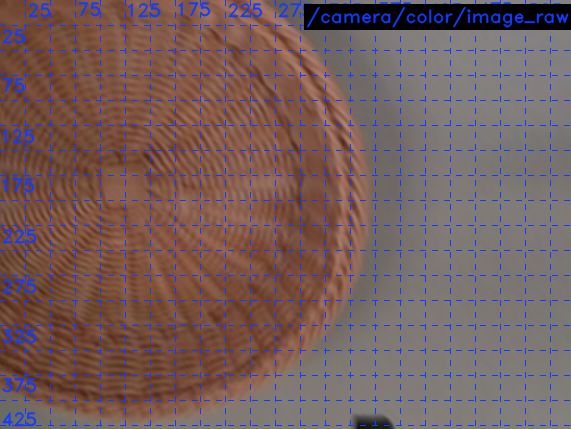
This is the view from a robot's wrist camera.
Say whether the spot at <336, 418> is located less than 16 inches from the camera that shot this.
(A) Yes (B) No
(B) No
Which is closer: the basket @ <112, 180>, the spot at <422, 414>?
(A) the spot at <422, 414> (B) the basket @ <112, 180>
(B) the basket @ <112, 180>
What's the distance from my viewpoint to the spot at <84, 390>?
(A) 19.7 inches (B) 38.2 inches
(A) 19.7 inches
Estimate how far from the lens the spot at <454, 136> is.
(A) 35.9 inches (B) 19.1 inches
(B) 19.1 inches
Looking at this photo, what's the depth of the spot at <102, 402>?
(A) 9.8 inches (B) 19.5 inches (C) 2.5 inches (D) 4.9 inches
(B) 19.5 inches
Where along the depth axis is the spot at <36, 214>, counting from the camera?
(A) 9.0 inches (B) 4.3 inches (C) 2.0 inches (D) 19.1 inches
(D) 19.1 inches
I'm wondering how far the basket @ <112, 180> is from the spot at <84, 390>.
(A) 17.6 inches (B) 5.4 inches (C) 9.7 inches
(B) 5.4 inches
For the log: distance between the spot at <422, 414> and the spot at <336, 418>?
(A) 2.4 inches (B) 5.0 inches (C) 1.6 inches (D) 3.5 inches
(A) 2.4 inches
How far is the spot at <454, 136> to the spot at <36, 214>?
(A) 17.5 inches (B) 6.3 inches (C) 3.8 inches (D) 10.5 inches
(D) 10.5 inches
